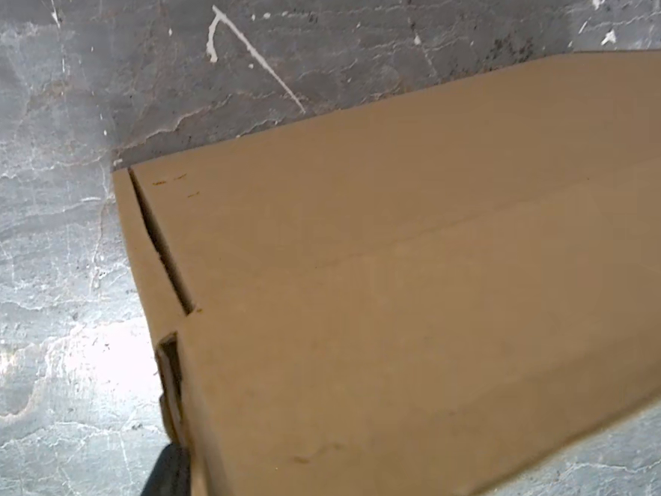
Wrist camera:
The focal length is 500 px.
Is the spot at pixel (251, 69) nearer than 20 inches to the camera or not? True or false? true
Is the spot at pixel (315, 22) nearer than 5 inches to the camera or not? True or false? false
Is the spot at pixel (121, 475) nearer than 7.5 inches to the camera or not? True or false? false
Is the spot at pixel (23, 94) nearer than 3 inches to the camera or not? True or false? false
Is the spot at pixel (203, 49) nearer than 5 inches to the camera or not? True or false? false
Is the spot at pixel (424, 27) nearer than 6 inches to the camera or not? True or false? false
